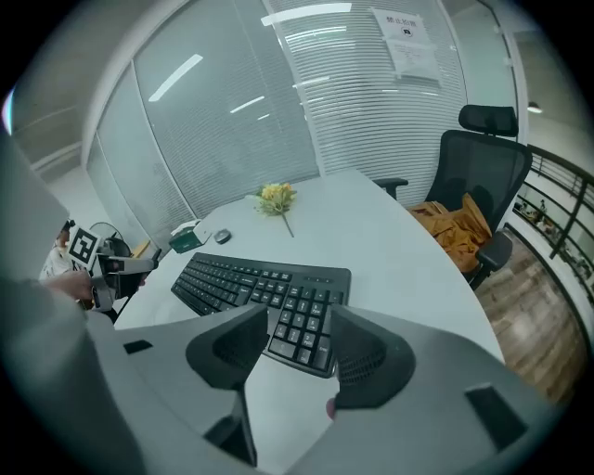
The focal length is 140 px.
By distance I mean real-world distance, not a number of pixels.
From pixel (x=213, y=330) to pixel (x=393, y=168) it is ninety-eight centimetres.
The picture puts pixel (x=306, y=216) at a depth of forty-two centimetres.
In the real scene, pixel (x=306, y=216) and pixel (x=346, y=167) are separated by fifty-two centimetres, point to point.
From where the picture was taken, pixel (x=391, y=145) is about sixty-one centimetres away.
From where the picture was taken, pixel (x=325, y=285) is about eighteen centimetres away.
Out of pixel (x=399, y=184) and pixel (x=393, y=168), closest to the camera is pixel (x=399, y=184).
